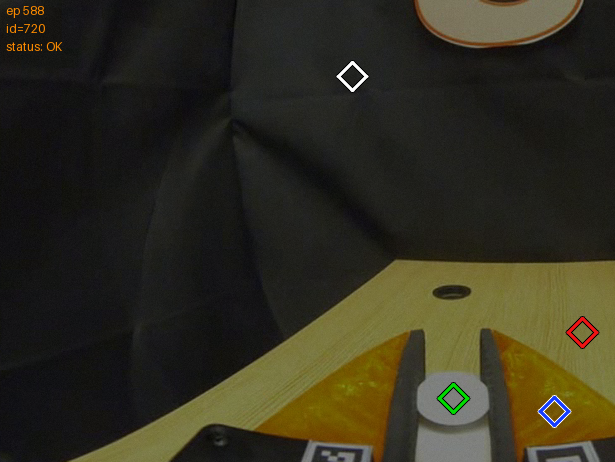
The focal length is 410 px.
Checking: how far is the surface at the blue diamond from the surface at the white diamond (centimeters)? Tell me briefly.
About 65.0 cm.
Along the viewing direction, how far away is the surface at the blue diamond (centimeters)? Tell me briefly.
About 8.2 cm from the camera.
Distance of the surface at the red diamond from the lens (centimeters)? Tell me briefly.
Somewhere near 36.5 cm.
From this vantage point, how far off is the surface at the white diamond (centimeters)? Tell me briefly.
It's 62.9 cm away.
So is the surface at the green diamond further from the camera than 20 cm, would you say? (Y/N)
N.
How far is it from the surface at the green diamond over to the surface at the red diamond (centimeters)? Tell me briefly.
I'd say 38.0 cm.
